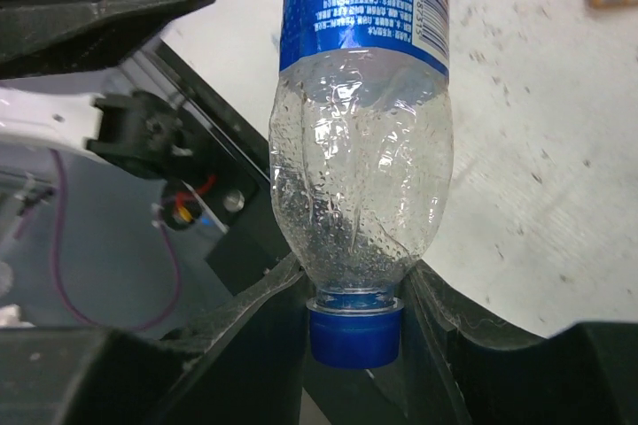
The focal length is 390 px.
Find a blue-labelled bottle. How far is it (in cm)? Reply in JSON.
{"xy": [361, 139], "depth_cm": 10.2}
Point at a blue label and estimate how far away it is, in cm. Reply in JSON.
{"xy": [402, 26], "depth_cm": 10.5}
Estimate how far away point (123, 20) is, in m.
0.17
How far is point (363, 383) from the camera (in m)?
0.40
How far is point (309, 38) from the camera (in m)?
0.11
